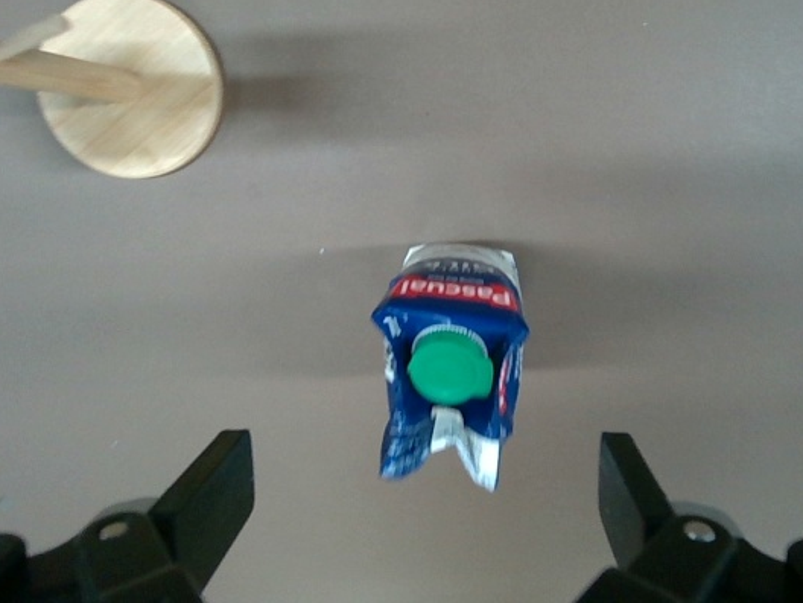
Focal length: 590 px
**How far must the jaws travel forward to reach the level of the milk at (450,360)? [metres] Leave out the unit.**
0.078

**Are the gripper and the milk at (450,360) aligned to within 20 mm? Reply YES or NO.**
YES

